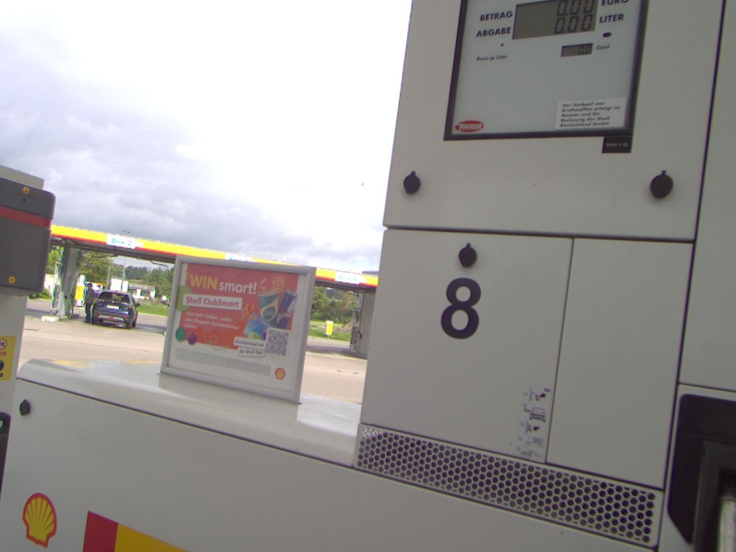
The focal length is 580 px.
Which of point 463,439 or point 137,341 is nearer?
point 463,439

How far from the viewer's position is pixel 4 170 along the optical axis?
2.04 metres

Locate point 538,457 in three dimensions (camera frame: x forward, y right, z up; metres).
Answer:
(8.94, 2.57, -2.67)

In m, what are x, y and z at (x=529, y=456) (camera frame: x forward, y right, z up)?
(8.97, 2.45, -2.66)

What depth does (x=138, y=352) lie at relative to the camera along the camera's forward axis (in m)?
16.1

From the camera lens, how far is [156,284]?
4.36ft

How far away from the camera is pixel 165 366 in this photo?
1413cm

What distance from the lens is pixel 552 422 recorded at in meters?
15.1

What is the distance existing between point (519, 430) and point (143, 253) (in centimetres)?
2169

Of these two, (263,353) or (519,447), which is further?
(263,353)

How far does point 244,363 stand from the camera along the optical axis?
57.5ft

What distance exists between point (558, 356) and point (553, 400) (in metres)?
8.15

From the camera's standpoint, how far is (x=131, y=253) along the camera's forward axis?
2569 centimetres

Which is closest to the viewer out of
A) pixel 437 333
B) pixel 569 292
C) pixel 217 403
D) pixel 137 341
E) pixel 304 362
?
pixel 217 403

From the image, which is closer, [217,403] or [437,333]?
[217,403]

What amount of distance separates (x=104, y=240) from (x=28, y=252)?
2287 cm

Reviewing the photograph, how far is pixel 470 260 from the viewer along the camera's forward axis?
109 ft

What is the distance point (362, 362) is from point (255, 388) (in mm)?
11839

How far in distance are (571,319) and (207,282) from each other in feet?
91.7

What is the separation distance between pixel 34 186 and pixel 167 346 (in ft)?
60.9

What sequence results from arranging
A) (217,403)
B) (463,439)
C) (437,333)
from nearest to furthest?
(217,403)
(463,439)
(437,333)

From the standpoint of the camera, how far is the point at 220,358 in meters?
17.8

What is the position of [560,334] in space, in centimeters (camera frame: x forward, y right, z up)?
(2830, 906, -272)
